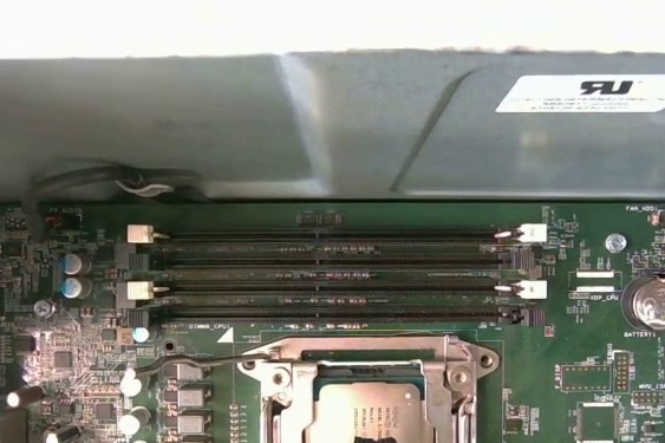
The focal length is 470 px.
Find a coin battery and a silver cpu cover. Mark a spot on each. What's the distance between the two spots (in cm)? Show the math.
Coin battery: pixel (654, 301), depth ≈ 18.0 cm
Silver cpu cover: pixel (287, 423), depth ≈ 17.8 cm
Difference in the image plane ≈ 15.0 cm
Depth difference = 18.0 - 17.8 = 0.2 cm
Distance = √(difference in the image plane² + depth difference²) = √(15.0² + 0.2²) = 15.0 cm
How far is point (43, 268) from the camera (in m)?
0.18
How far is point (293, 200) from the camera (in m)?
0.19
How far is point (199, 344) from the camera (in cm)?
18.5
